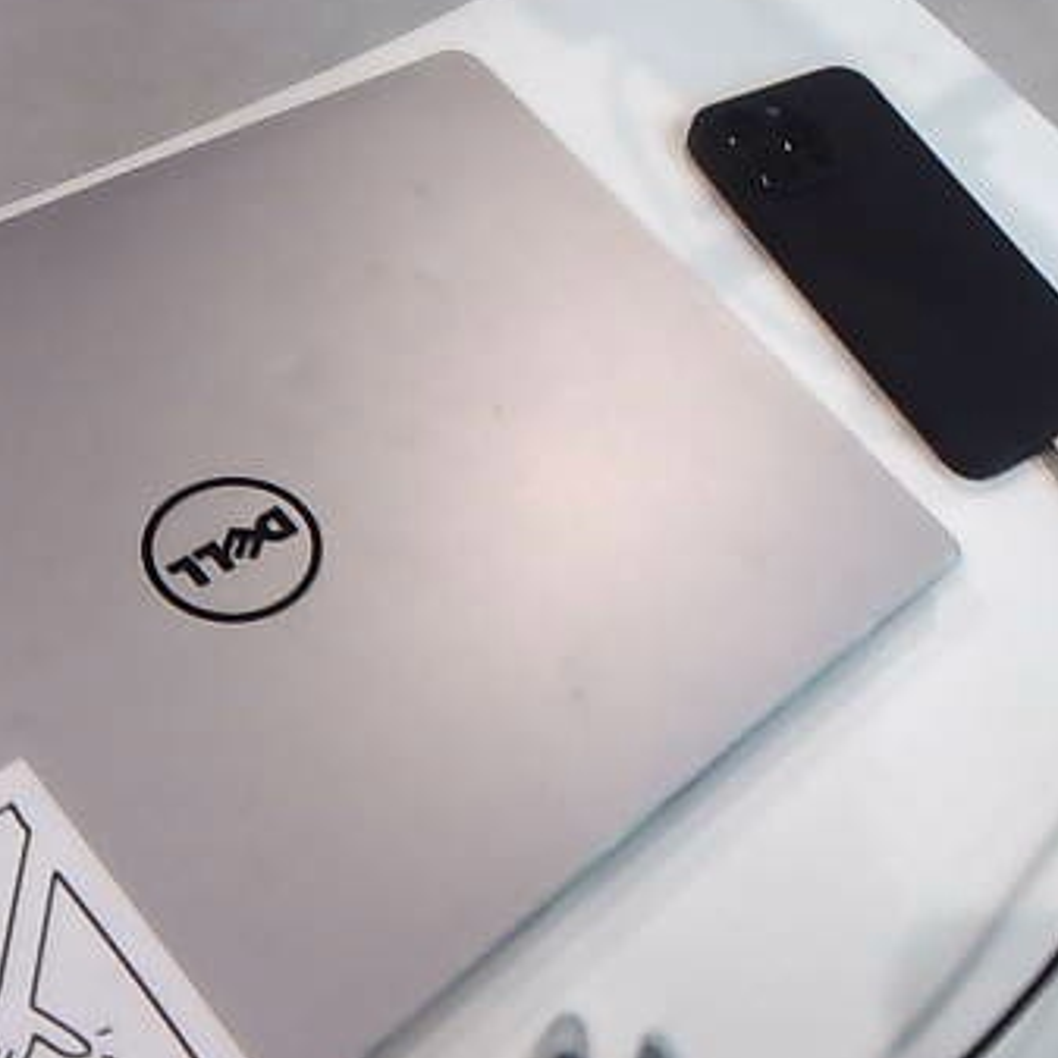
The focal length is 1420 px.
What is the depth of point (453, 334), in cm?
39.4
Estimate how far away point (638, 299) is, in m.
0.421
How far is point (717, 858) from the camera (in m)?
0.356
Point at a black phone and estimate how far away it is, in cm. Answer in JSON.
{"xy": [962, 334], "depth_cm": 46.4}
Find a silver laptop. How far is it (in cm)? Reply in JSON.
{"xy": [315, 491], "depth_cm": 35.7}
